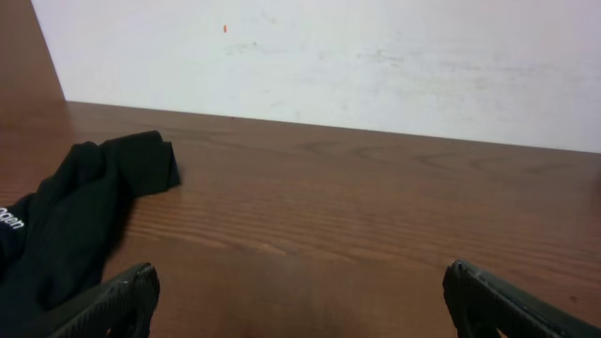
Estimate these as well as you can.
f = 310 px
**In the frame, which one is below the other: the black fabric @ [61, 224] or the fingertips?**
The fingertips

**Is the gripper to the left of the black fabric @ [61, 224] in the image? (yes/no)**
No

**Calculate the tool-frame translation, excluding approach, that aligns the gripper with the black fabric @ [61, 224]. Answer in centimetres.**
left by 21.4; down by 9.0

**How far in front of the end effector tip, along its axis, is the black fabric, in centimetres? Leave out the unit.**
14.7

